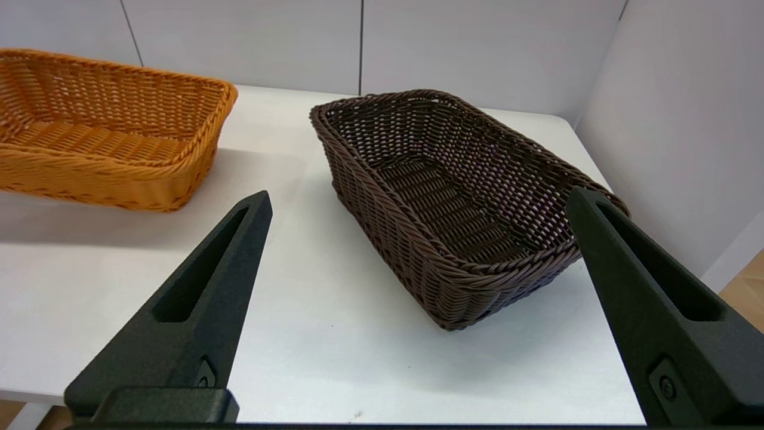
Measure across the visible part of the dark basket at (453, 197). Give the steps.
Real size ~ 19.4 cm
Opposite edges: (372, 244), (512, 129)
Size in pixels = sqrt((512 - 372)**2 + (244 - 129)**2) = 181 px
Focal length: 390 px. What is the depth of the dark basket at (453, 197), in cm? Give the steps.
Depth = focal length * real size / size in pixels = 390 * 19.4 / 181 = 41.8 cm
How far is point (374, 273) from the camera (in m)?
0.367
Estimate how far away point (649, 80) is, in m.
0.491
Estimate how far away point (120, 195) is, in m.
0.380
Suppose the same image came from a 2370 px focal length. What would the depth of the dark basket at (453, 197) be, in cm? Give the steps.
Depth = focal length * real size / size in pixels = 2370 * 19.4 / 181 = 254.0 cm
